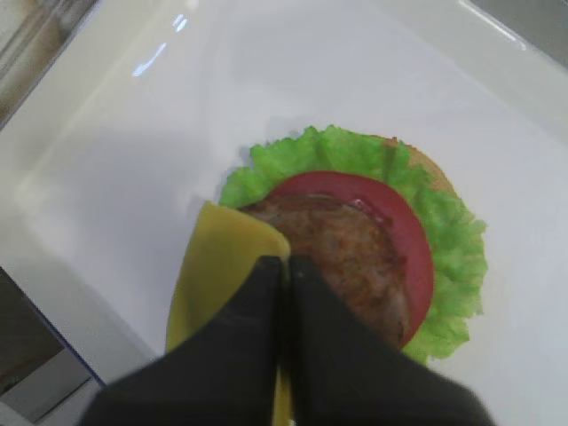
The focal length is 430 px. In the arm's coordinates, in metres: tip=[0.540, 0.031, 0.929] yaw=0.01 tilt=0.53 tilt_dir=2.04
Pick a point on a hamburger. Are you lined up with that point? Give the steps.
Hamburger: pixel (356, 239)
Going straight down, the gripper lands at: (329, 268)
Error right in the image: about 0.016 m
Error up in the image: about 0.015 m
Image right, in the arm's axes = (cos(yaw), sin(yaw)) = (cos(0.01), sin(0.01)) = (1.000, 0.010)
Image up, in the arm's axes = (-sin(yaw), cos(yaw)) = (-0.010, 1.000)
Move = error right * image right + error up * image up = 0.016 * (1.000, 0.010) + 0.015 * (-0.010, 1.000) = (0.016, 0.015) m
New position = tip + move = (0.540, 0.031) + (0.016, 0.015) = (0.556, 0.046) m
Length of the move = sqrt(0.016^2 + 0.015^2) = 0.022 m
Lined up (within 0.02 m)? 0.022 >= 0.02, so no
